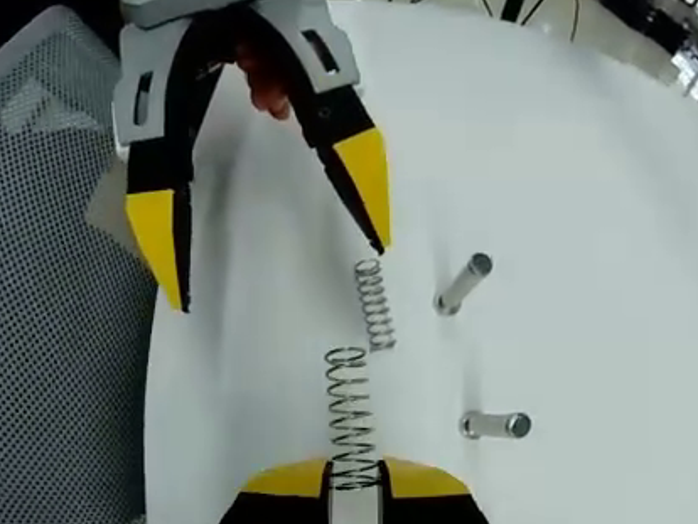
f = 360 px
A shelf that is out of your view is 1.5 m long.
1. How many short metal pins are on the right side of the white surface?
Two pins
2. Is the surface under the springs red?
No, the surface is white.
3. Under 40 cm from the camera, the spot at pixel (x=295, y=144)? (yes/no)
yes
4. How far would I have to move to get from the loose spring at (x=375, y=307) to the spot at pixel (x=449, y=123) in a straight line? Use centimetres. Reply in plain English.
approx 18.0 cm
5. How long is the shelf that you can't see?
The shelf is 1.5 m long.
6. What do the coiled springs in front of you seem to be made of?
Shiny metal wire
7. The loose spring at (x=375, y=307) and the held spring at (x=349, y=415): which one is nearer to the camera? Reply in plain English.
Going with the held spring.
